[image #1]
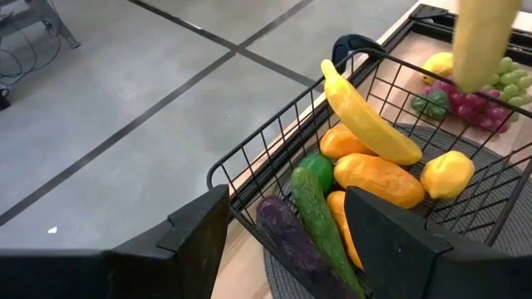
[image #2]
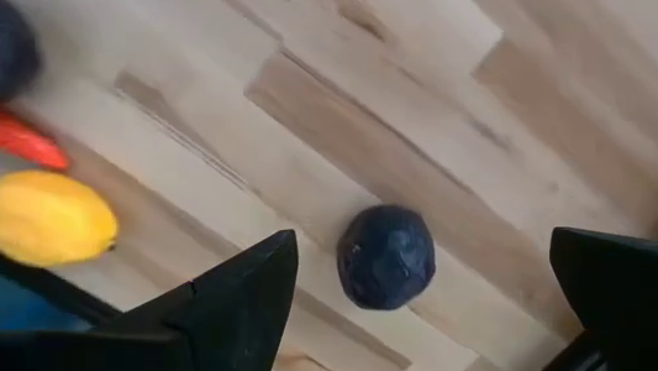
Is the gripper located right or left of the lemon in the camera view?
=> right
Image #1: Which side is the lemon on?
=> right
